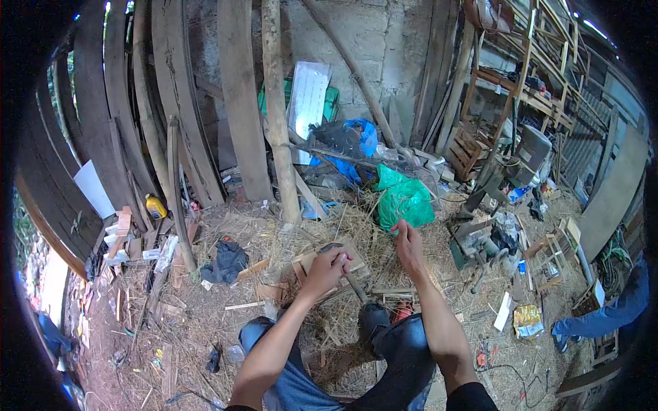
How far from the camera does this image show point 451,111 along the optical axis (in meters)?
1.274

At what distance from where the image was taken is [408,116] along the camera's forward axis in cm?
148.7

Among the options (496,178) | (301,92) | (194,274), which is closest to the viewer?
(496,178)

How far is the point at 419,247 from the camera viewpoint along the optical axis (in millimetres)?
441

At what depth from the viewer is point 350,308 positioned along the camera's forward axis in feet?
2.700

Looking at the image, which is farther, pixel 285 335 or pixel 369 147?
pixel 369 147

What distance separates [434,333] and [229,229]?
42.68 inches

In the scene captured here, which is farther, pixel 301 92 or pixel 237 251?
pixel 301 92

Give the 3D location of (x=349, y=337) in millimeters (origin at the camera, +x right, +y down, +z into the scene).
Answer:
(50, 516, 751)

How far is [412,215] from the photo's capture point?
101.9 cm

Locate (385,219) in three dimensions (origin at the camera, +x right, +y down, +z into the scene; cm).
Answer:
(23.2, 4.0, 99.1)

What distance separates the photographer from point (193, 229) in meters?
1.032

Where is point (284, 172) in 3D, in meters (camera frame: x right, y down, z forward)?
(-0.237, -0.176, 0.925)

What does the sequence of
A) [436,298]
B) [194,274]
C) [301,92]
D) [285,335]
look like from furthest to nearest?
[301,92] > [194,274] > [436,298] > [285,335]

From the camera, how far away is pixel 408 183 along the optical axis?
3.439ft

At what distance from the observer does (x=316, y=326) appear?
790 mm

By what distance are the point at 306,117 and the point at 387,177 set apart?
62.6 centimetres

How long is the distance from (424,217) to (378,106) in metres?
0.823

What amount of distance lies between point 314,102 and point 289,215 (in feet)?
2.341

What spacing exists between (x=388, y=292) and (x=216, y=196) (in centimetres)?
109.8

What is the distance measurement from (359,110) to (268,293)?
1331mm

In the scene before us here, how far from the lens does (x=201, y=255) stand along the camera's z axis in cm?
89.9

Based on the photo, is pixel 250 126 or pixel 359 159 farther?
pixel 359 159
